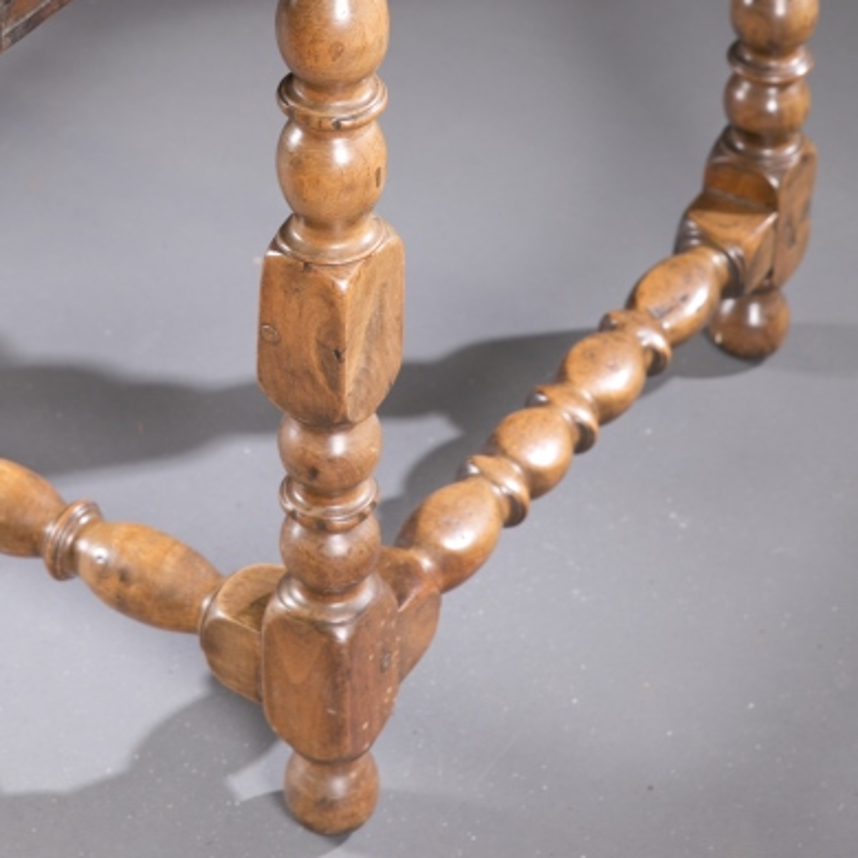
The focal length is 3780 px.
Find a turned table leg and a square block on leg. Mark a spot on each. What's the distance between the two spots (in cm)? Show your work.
Turned table leg: pixel (331, 225), depth ≈ 206.3 cm
Square block on leg: pixel (331, 333), depth ≈ 208.5 cm
Difference in the image plane ≈ 6.1 cm
Depth difference = 208.5 - 206.3 = 2.2 cm
Straight-line distance = √(difference in the image plane² + depth difference²) = √(6.1² + 2.2²) = 6.5 cm
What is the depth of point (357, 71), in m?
2.02
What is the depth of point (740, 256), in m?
2.58
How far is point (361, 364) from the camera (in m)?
2.11
